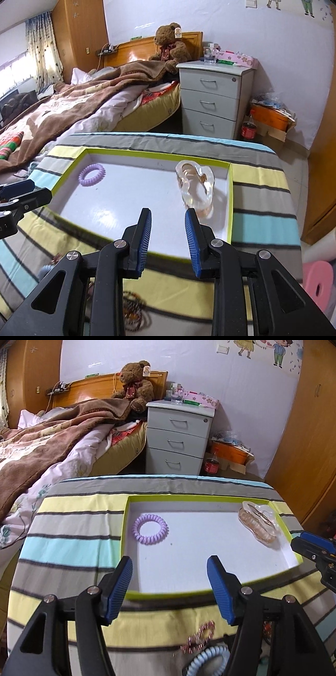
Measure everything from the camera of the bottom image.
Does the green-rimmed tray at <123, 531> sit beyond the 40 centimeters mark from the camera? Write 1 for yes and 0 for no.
0

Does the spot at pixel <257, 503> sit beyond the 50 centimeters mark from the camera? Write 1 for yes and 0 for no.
0

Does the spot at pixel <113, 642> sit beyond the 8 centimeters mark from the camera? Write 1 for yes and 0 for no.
1

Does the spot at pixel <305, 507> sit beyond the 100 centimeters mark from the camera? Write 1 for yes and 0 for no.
0

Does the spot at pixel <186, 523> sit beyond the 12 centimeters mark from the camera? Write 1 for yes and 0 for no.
1

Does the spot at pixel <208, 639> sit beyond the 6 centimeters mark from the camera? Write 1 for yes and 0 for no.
1

